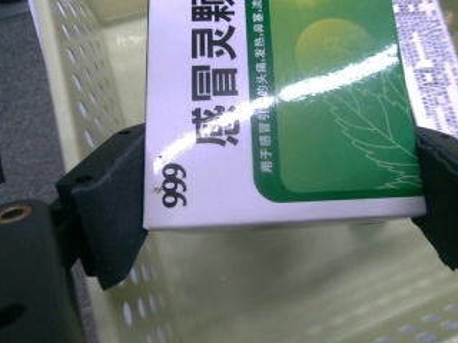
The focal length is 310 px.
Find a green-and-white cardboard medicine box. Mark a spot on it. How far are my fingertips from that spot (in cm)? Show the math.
Where the fingertips would meet: pixel (273, 158), depth ~ 10.8 cm
Green-and-white cardboard medicine box: pixel (281, 143), depth ~ 7.7 cm
Forward = object depth - fingertip depth = 7.7 - 10.8 = -3.1 cm
Right of the fingertips ~ 0.1 cm
Down from the fingertips ~ -0.2 cm
Distance = sqrt(forward**2 + right**2 + down**2) = sqrt((-3.1)**2 + 0.1**2 + (-0.2)**2) = 3.1 cm
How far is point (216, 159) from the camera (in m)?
0.08
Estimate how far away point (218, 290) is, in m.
0.19
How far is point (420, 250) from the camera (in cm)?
20.4
